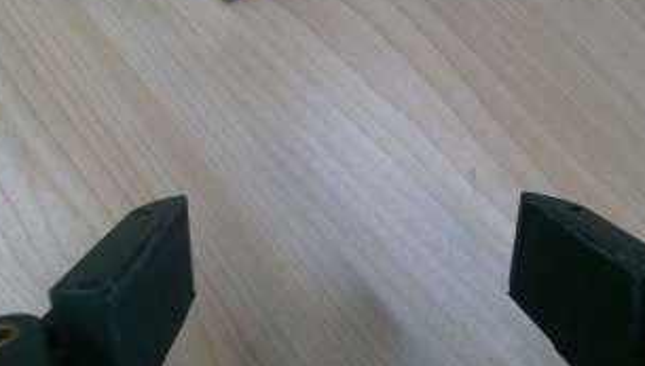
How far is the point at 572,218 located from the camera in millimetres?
81

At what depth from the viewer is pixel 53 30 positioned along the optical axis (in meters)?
0.141

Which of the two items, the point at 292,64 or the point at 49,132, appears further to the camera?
the point at 292,64

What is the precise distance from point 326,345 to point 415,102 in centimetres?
8.5

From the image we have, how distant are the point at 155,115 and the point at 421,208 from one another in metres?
0.087

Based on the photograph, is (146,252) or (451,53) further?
(451,53)

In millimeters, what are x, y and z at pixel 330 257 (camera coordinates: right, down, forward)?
(2, 22, 135)

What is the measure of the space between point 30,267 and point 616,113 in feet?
0.666

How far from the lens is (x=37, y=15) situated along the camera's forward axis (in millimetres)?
141

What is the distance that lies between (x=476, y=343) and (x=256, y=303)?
66 millimetres

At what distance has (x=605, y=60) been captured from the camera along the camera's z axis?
0.185m

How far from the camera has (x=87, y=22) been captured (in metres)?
0.144

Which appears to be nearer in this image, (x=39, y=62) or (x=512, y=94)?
(x=39, y=62)

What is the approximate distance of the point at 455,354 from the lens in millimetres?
133

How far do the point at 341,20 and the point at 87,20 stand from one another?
84 millimetres

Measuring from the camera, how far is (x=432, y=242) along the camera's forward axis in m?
0.143

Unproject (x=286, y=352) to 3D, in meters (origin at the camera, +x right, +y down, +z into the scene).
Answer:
(-0.010, 0.046, 0.123)

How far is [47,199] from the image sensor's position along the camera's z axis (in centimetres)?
12.4

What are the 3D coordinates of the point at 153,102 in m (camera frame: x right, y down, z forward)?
(-0.052, -0.025, 0.140)

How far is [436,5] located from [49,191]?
0.147m

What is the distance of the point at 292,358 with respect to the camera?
0.123m

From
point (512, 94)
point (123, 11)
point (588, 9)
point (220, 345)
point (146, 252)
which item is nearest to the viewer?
point (146, 252)

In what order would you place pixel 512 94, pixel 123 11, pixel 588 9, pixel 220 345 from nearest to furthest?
1. pixel 220 345
2. pixel 123 11
3. pixel 512 94
4. pixel 588 9
